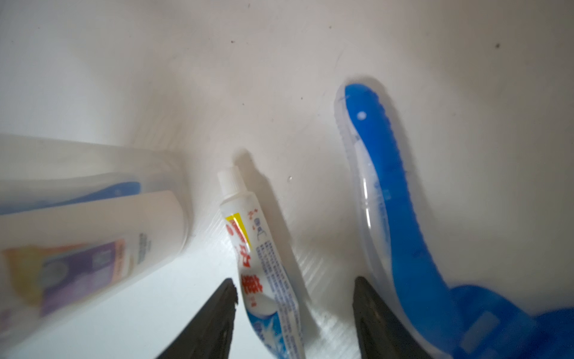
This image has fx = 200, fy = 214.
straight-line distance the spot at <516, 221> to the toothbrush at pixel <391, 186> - 5.0 cm
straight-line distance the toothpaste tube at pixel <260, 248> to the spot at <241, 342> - 6.3 cm
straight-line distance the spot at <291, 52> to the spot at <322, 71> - 1.8 cm
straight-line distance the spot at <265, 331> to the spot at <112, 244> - 7.3 cm
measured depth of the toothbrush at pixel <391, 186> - 8.8 cm
